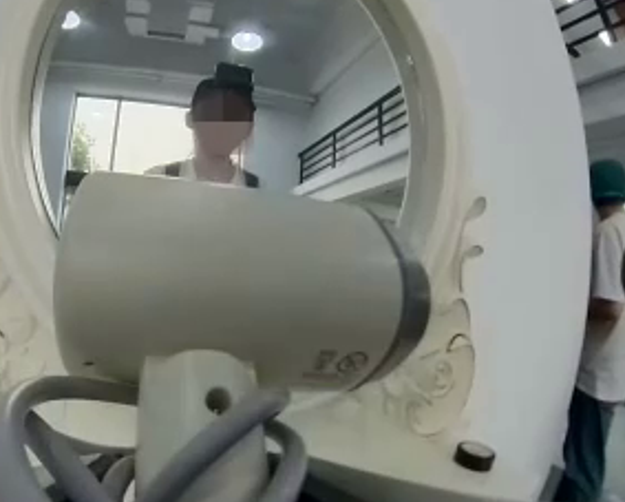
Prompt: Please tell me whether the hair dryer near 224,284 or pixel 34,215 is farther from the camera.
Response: pixel 34,215

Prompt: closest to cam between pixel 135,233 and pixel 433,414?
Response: pixel 135,233

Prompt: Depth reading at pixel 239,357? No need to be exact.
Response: 0.09 meters

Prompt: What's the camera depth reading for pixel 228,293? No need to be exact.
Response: 0.09 meters

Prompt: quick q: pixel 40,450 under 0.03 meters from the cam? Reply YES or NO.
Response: NO

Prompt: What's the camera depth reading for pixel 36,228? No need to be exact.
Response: 0.21 meters

